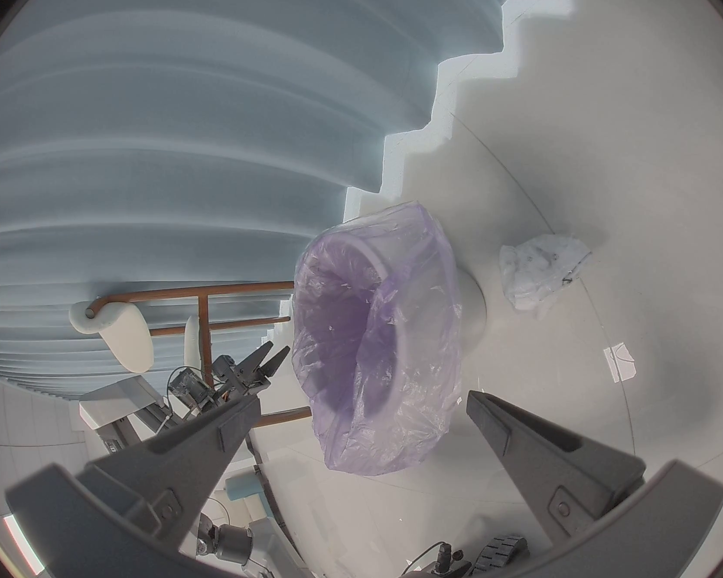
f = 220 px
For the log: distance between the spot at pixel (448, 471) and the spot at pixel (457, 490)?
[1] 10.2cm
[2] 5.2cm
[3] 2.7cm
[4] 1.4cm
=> [2]
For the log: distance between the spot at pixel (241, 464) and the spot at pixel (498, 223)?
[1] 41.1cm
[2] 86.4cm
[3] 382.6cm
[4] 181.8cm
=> [3]
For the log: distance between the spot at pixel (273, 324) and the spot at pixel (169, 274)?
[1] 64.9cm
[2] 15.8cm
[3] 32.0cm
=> [1]
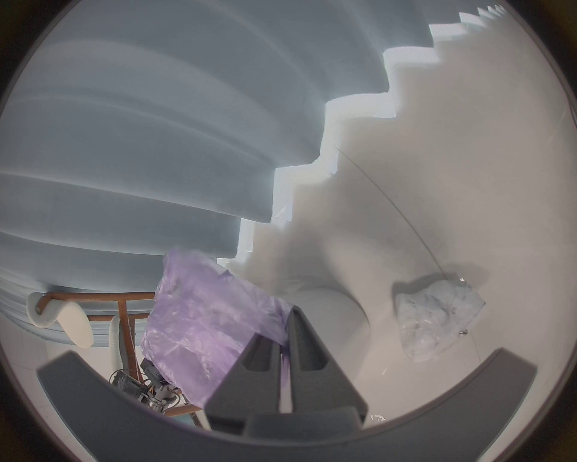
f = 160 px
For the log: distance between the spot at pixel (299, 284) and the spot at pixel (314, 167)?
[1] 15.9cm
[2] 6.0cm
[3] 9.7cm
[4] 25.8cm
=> [4]
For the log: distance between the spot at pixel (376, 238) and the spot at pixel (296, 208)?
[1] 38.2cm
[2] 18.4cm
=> [2]
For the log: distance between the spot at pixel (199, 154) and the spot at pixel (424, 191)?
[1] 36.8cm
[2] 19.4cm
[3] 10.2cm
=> [1]
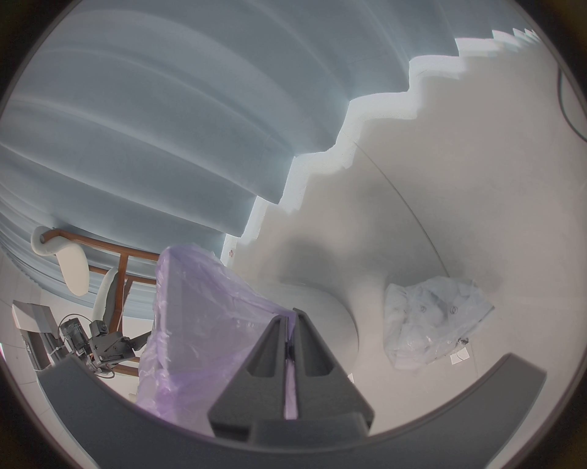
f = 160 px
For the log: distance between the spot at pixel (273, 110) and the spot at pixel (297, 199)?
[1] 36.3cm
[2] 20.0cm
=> [2]
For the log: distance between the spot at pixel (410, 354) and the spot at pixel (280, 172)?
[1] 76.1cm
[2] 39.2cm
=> [2]
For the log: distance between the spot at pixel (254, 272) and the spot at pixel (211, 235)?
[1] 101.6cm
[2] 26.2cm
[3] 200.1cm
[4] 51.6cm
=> [2]
